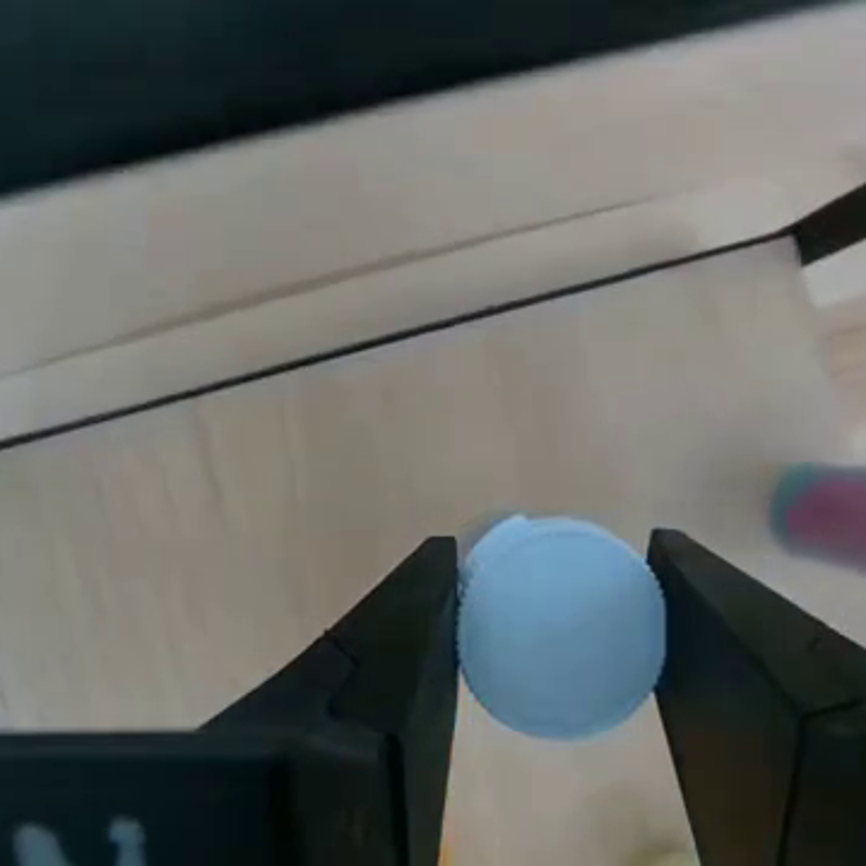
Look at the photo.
1. lateral delta fingertips to the white cap near [559, 633]
In mm, please.
right: 1 millimeter
2. How far back from the lens is the white cap near [559, 633] in mm?
94 millimeters
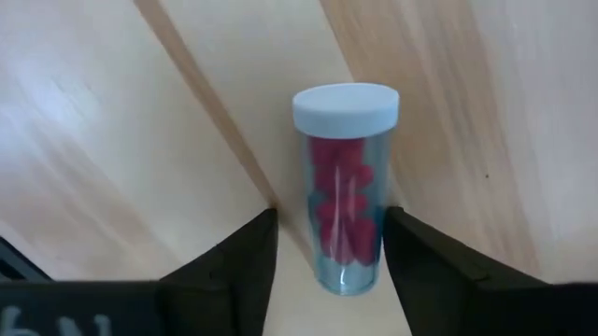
3. How far back from the lens is the wide white cap in mm?
73 millimeters
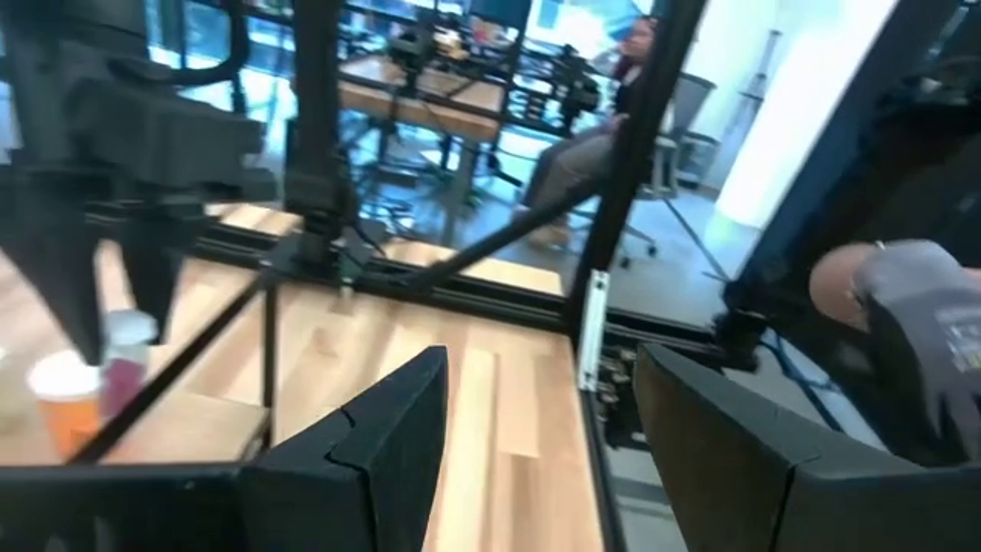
4. How far back from the lens is the vial near [131, 324] in mm?
256 millimeters
